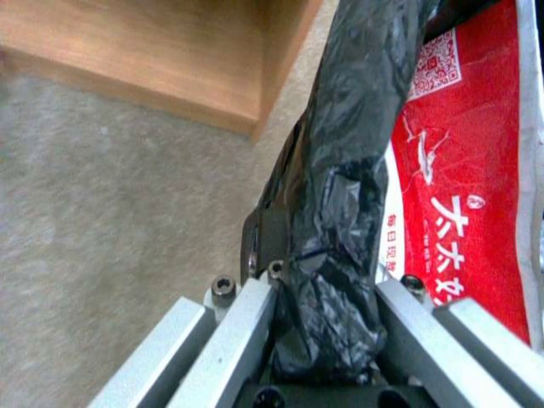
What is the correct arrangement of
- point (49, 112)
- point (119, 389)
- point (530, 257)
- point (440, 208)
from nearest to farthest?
point (119, 389), point (530, 257), point (440, 208), point (49, 112)

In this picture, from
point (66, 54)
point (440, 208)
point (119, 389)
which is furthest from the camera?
point (66, 54)

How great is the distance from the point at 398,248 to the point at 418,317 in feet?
0.320

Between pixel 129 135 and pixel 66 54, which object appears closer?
pixel 66 54

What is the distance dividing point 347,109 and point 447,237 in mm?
111

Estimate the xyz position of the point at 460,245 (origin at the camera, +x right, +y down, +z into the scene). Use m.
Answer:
(0.102, 0.017, 0.148)

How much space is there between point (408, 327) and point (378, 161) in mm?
34

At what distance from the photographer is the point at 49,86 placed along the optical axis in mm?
427

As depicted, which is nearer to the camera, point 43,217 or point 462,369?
point 462,369

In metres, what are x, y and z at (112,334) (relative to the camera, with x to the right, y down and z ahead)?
(-0.226, 0.139, 0.390)

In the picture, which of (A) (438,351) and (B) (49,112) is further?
(B) (49,112)

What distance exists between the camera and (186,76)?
0.429 m

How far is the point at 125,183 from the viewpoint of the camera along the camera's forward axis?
435 millimetres

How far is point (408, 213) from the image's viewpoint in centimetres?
16.8

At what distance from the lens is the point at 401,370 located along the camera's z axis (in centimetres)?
7.7

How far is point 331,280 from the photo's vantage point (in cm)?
7.5

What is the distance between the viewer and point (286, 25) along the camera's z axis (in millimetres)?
371

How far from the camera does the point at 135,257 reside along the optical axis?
16.49 inches

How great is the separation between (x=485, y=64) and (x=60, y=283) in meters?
0.494

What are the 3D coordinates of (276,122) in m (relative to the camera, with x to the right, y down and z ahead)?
(0.010, -0.118, 0.542)

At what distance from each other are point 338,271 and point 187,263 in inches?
15.76

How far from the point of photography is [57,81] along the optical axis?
1.402ft

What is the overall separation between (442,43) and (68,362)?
0.488 m
